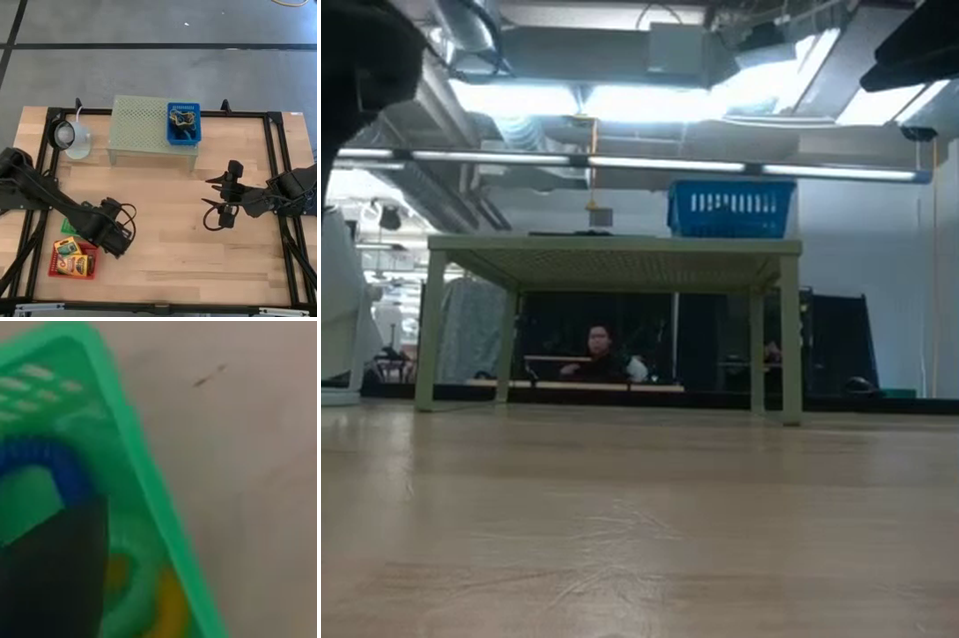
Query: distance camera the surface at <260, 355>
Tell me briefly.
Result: The estimated depth of the surface at <260, 355> from the camera is 17.6 centimeters.
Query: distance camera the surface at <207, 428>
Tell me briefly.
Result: The estimated depth of the surface at <207, 428> from the camera is 18.1 centimeters.
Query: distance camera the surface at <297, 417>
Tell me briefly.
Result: The estimated depth of the surface at <297, 417> from the camera is 17.7 centimeters.
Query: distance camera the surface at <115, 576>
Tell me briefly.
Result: The estimated depth of the surface at <115, 576> from the camera is 19.0 centimeters.
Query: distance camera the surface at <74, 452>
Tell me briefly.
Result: The estimated depth of the surface at <74, 452> from the camera is 18.4 centimeters.
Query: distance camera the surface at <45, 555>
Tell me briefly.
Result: The estimated depth of the surface at <45, 555> from the camera is 7.9 centimeters.
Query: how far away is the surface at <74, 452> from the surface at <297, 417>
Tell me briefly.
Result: Between the surface at <297, 417> and the surface at <74, 452>, the distance is 6.9 centimeters.
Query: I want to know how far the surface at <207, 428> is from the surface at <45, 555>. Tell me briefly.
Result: distance from the surface at <207, 428> to the surface at <45, 555> is roughly 10.9 centimeters
